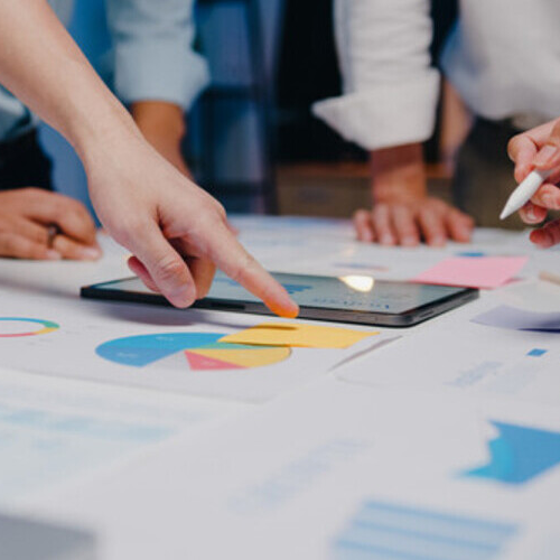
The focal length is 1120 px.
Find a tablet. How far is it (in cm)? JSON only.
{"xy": [313, 299], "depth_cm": 71.8}
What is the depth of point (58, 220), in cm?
96.4
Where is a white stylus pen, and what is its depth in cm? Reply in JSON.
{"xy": [542, 175], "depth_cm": 69.0}
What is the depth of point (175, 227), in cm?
68.9
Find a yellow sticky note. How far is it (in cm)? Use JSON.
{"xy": [297, 336], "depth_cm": 63.8}
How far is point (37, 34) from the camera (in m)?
0.757
